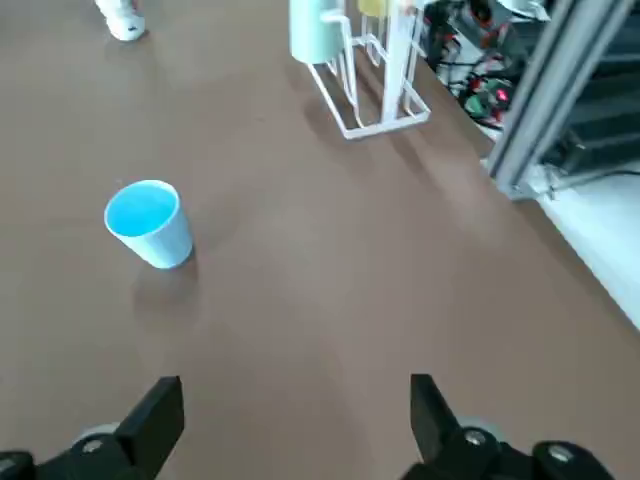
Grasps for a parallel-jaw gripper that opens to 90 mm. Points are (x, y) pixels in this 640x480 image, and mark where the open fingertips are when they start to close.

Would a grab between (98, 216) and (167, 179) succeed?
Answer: No

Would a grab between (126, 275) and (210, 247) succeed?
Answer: No

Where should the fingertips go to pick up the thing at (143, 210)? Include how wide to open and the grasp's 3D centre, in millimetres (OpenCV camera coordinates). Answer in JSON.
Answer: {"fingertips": [[113, 244], [187, 201]], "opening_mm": 90, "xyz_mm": [-188, -21, 428]}

